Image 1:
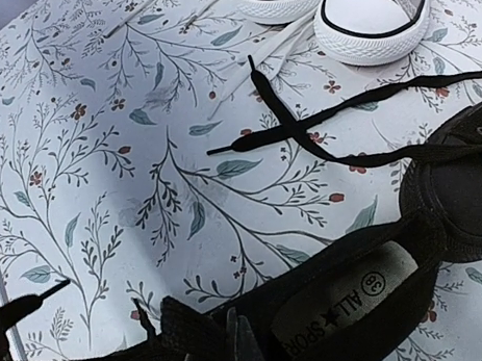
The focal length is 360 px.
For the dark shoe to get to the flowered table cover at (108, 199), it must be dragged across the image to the left.
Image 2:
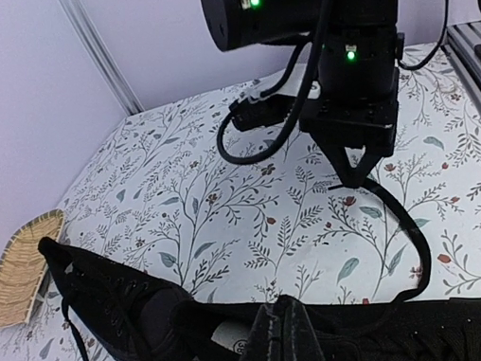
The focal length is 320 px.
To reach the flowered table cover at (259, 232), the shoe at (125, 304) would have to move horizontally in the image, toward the right.
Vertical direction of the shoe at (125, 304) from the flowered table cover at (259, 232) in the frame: down
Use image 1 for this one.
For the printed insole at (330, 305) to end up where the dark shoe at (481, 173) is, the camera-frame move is 8 centimeters right, 7 centimeters up and 1 centimeter back.
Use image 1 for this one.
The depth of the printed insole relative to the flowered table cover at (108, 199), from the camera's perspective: closer.
